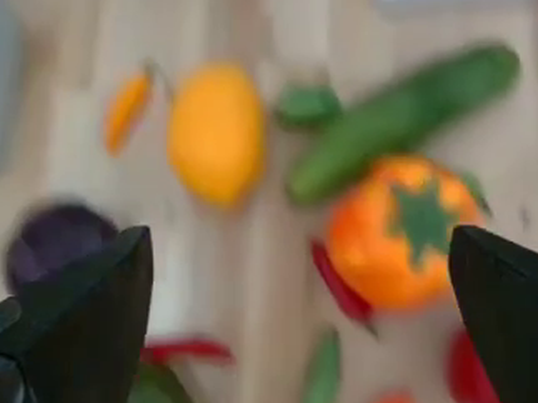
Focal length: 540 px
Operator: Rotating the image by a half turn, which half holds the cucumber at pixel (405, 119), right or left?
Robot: Left.
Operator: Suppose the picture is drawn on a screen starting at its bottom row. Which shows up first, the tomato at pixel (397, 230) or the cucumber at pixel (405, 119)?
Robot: The tomato.
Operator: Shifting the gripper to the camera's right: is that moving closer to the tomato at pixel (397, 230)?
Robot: Yes.
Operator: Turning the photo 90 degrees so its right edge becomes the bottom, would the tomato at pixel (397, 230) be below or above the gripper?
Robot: Below.
